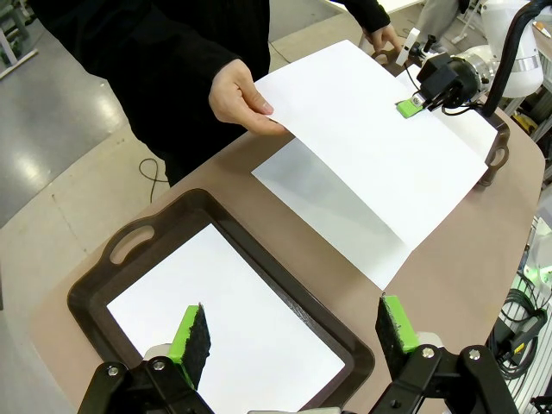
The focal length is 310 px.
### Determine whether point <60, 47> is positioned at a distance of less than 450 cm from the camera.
Yep

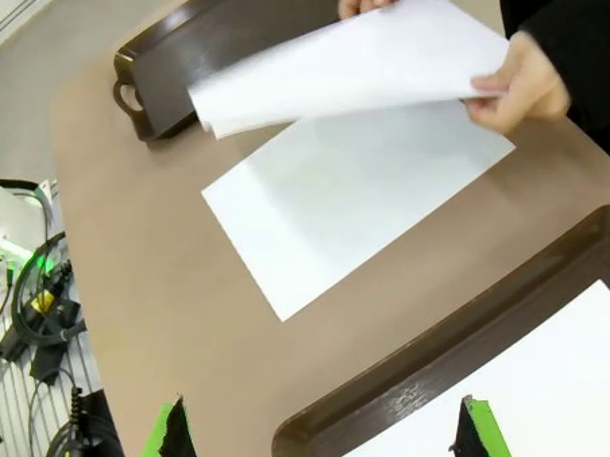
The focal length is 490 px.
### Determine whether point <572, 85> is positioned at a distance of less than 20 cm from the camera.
Nope

